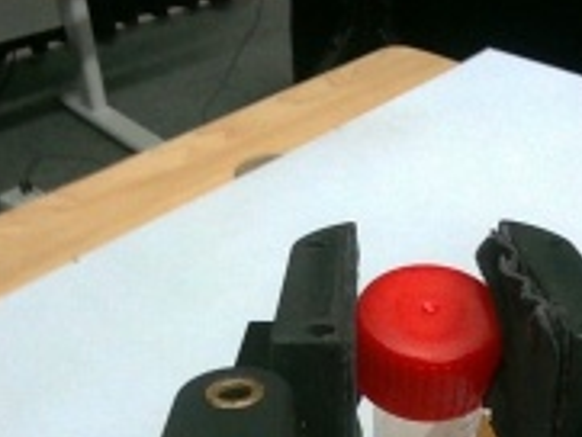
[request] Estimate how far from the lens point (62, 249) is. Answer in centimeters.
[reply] Roughly 40.9 centimeters from the viewpoint.
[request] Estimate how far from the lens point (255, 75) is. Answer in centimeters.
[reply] Roughly 206.8 centimeters from the viewpoint.
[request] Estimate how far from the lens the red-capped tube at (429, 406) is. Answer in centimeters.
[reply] Roughly 8.1 centimeters from the viewpoint.
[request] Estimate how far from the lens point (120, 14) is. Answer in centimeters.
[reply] Roughly 230.7 centimeters from the viewpoint.
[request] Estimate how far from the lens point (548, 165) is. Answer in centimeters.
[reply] Roughly 43.4 centimeters from the viewpoint.
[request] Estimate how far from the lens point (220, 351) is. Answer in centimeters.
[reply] Roughly 31.0 centimeters from the viewpoint.
